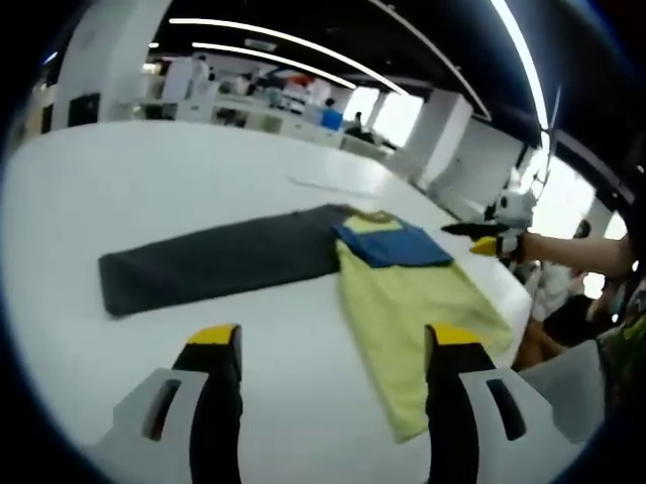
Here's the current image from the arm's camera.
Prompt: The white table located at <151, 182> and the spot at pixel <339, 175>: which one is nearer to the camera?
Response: the white table located at <151, 182>

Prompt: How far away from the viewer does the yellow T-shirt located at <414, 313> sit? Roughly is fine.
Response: approx. 26 centimeters

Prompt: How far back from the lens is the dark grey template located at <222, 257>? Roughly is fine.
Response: approx. 23 centimeters

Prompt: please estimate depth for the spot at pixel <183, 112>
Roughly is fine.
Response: approx. 144 centimeters

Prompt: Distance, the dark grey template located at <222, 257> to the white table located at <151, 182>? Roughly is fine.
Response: approx. 24 centimeters

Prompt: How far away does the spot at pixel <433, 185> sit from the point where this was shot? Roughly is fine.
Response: approx. 372 centimeters

